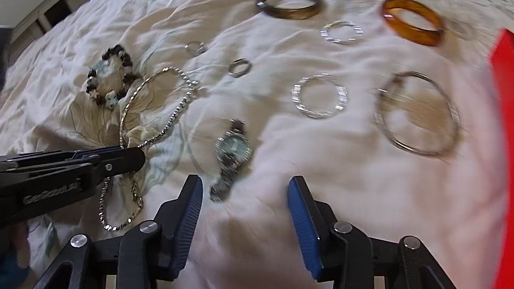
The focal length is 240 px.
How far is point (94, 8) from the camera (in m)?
0.510
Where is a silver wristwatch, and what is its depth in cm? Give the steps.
Position in the image: (232, 156)
Edges: (215, 154), (242, 169)
Apparent size = √((242 - 215)² + (169 - 154)²) = 31 px
Real size ≈ 2.1 cm
Distance = focal length · real size / apparent size = 240 · 2.1 / 31 = 16.3 cm
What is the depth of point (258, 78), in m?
0.191
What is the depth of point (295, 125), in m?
0.158
